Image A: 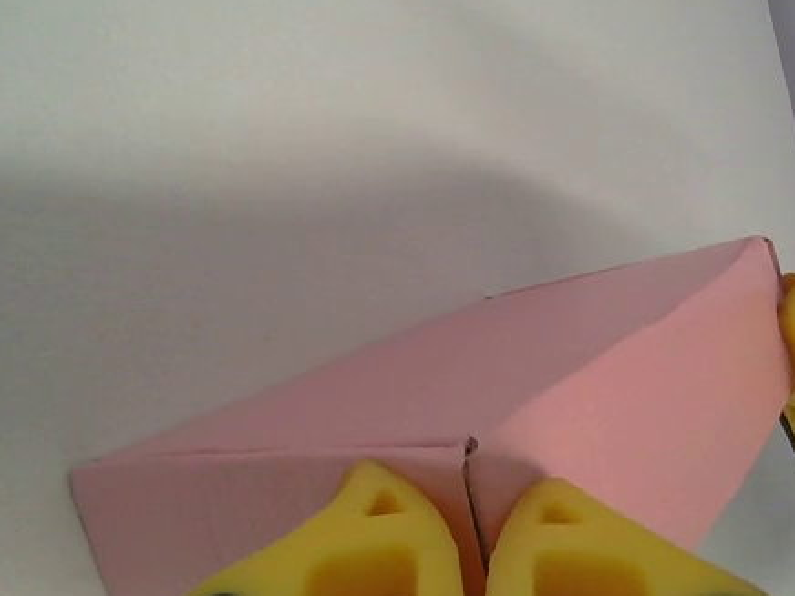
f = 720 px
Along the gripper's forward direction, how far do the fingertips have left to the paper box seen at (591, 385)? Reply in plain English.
Still 19 millimeters.
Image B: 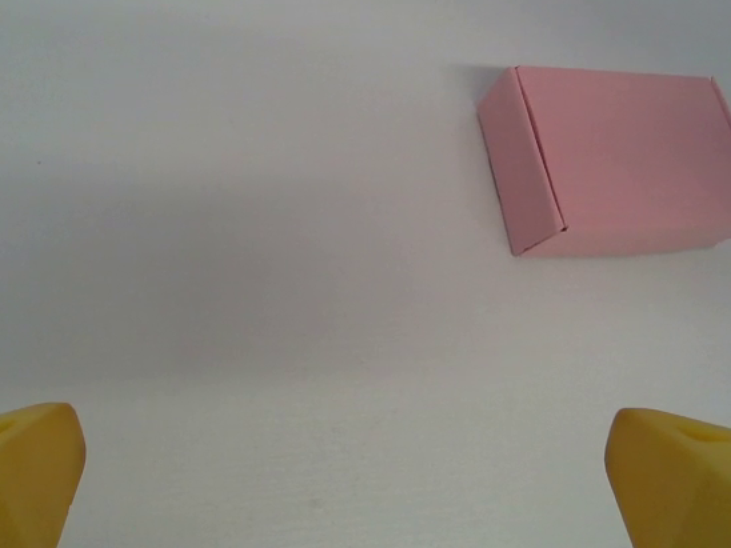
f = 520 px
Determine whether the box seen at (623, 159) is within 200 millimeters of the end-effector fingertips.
Nope.
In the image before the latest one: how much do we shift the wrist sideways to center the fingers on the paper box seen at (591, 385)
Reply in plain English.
Just about 15 millimeters to the right.
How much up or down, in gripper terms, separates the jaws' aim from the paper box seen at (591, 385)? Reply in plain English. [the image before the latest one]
I'd say 8 millimeters up.
